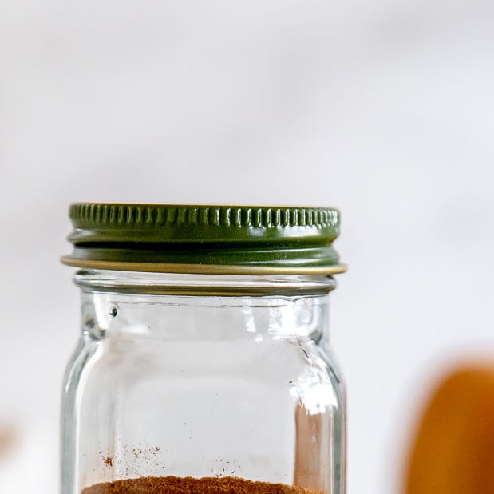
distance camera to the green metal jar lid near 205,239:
39.2 centimeters
